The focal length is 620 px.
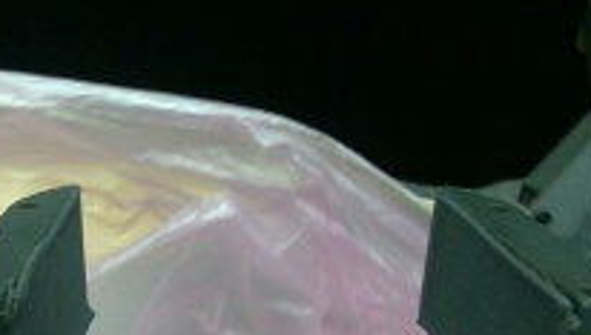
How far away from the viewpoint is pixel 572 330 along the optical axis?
0.078m

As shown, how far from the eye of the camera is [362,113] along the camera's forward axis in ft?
3.742

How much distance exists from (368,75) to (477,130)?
199 mm

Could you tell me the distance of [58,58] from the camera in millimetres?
1331

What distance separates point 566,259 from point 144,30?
3.912 feet

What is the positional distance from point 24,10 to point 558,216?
4.457 feet

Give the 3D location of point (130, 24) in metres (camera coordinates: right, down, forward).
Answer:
(-0.321, -0.277, 1.202)

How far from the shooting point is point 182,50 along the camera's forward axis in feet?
3.930

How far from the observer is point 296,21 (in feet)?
3.521

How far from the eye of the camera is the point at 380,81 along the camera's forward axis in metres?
1.091

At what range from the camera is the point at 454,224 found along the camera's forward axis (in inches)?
4.36

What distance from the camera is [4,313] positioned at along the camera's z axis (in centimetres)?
7.0

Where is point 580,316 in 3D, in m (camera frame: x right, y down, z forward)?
(0.033, 0.018, 0.077)

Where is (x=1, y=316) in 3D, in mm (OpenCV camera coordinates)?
(-35, 18, 69)

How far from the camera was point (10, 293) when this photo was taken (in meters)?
0.072

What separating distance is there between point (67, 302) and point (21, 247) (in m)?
0.019
